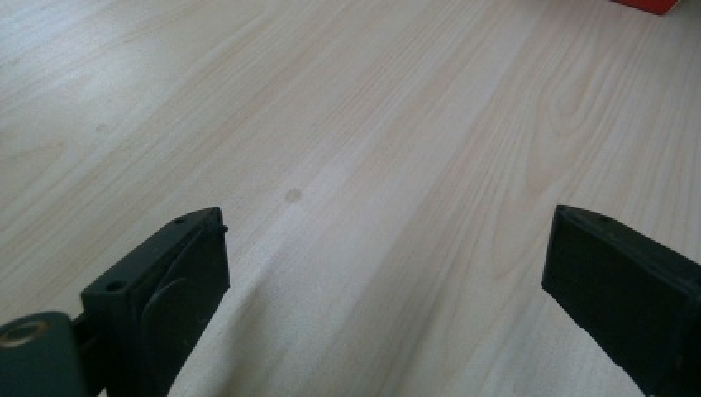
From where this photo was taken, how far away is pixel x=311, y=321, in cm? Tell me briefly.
The estimated depth of pixel x=311, y=321 from the camera is 12.0 cm.
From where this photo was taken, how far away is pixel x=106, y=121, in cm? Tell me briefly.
The estimated depth of pixel x=106, y=121 from the camera is 14.8 cm.
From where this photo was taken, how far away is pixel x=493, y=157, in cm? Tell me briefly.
The estimated depth of pixel x=493, y=157 from the camera is 15.7 cm.
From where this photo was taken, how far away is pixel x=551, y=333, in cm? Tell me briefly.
The estimated depth of pixel x=551, y=333 from the camera is 12.6 cm.
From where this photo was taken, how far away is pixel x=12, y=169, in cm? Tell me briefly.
The estimated depth of pixel x=12, y=169 from the camera is 13.5 cm.
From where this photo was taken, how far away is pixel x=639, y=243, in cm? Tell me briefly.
The estimated depth of pixel x=639, y=243 from the camera is 7.1 cm.
